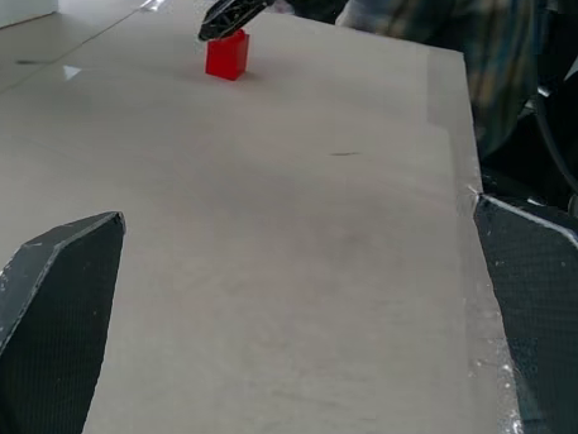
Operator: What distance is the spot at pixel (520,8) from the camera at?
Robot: ~830 mm
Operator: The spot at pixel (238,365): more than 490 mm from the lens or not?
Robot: no
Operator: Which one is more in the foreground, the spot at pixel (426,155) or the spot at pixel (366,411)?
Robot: the spot at pixel (366,411)
